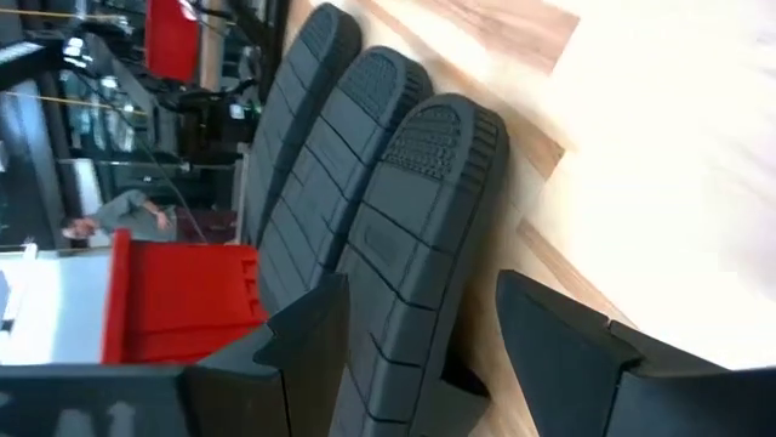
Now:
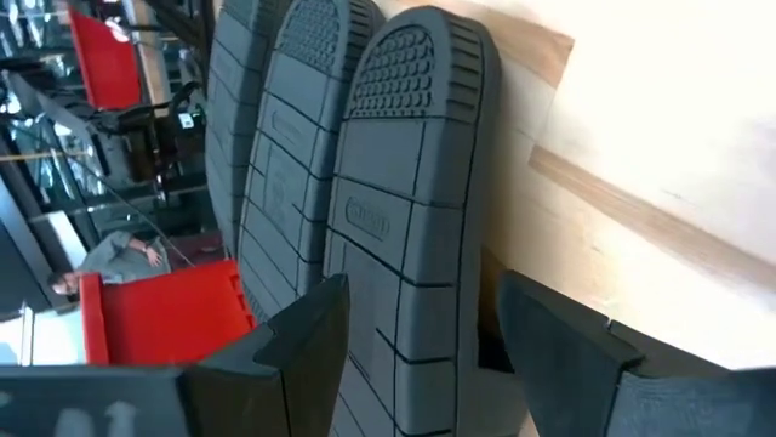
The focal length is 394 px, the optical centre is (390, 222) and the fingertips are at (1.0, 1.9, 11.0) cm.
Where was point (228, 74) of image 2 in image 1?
[291, 91]
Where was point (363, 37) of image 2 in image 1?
[411, 100]
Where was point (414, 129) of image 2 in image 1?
[432, 186]
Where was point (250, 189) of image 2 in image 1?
[286, 192]
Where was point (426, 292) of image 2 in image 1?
[413, 310]
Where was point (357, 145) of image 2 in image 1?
[385, 183]
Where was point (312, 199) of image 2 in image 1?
[339, 216]
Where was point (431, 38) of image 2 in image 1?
[460, 123]
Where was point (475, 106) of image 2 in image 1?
[481, 182]
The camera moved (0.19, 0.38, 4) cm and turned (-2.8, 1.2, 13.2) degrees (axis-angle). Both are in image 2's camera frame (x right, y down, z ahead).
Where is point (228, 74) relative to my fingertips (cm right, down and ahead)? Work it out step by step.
Same point in image 1: (291, 91)
Lens distortion: small
With the camera's turn undone = (291, 91) rotated by (2.8, -1.2, -13.2) degrees = (250, 96)
Shift in x = 250 - 228 = 22 px
Pixels from centre = 250 - 390 = -140 px
Depth = (focal length × move right - pixels from centre × move ahead) / shift = (394 × 0.19 - (-140) × 4) / 22 = (74.86 - (-560)) / 22 = 634.86 / 22 = 28.9 cm
Right of the camera = (x - centre x) × depth / focal length = (228 - 390) × 28.9 / 394 = -11.9 cm
Down from the camera = (y - centre y) × depth / focal length = (74 - 222) × 28.9 / 394 = -10.9 cm
From the fingertips = (right, down, depth) - fingertips = (-11.9, -10.9, 28.9) - (1.0, 1.9, 11.0) = (-12.9, -12.8, 17.9) cm
Would the fingertips close on that exact spot? no
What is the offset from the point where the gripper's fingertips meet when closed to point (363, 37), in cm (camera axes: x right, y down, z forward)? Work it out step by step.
Same point in image 1: (411, 100)
Lens distortion: small
With the camera's turn undone = (411, 100) rotated by (2.8, -1.2, -13.2) degrees = (372, 78)
Shift in y = 78 - 37 = 41 px
Pixels from centre = 78 - 222 = -144 px
Depth = (focal length × move down - pixels from centre × move ahead) / shift = (394 × 0.38 - (-144) × 4) / 41 = (149.72 - (-576)) / 41 = 725.72 / 41 = 17.7 cm
Right of the camera = (x - centre x) × depth / focal length = (363 - 390) × 17.7 / 394 = -1.2 cm
Down from the camera = (y - centre y) × depth / focal length = (37 - 222) × 17.7 / 394 = -8.3 cm
From the fingertips = (right, down, depth) - fingertips = (-1.2, -8.3, 17.7) - (1.0, 1.9, 11.0) = (-2.2, -10.2, 6.7) cm
Would the fingertips close on that exact spot? no
